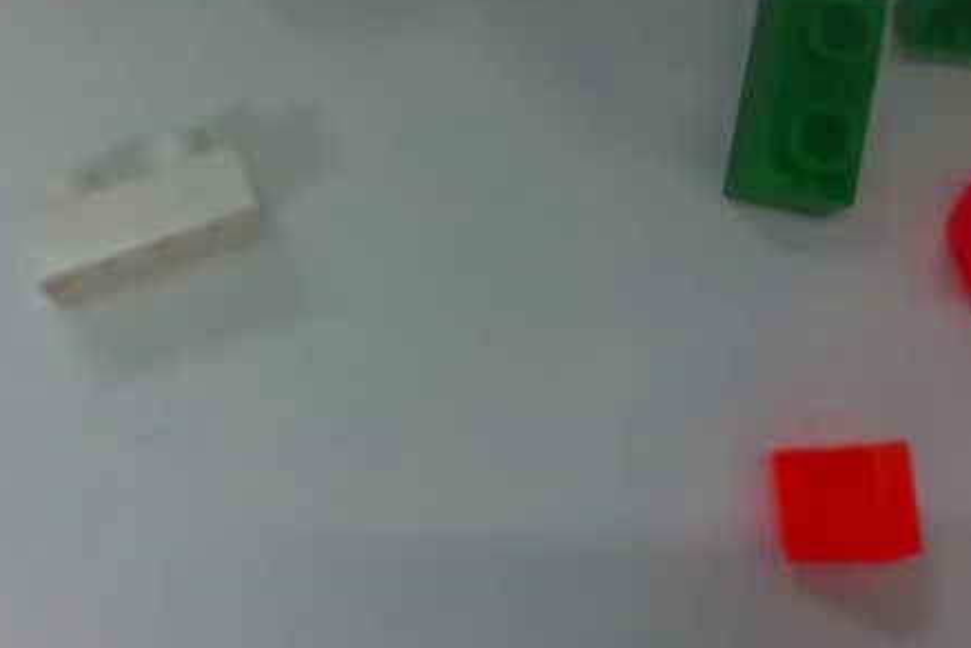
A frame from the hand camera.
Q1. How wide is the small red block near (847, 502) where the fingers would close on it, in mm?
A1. 20 millimeters

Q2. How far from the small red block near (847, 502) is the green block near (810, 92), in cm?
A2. Roughly 5.9 centimeters in a straight line.

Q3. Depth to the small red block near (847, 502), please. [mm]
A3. Estimated at 187 millimeters.

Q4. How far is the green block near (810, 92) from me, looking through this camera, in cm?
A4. The camera is 19.7 centimeters from the green block near (810, 92).

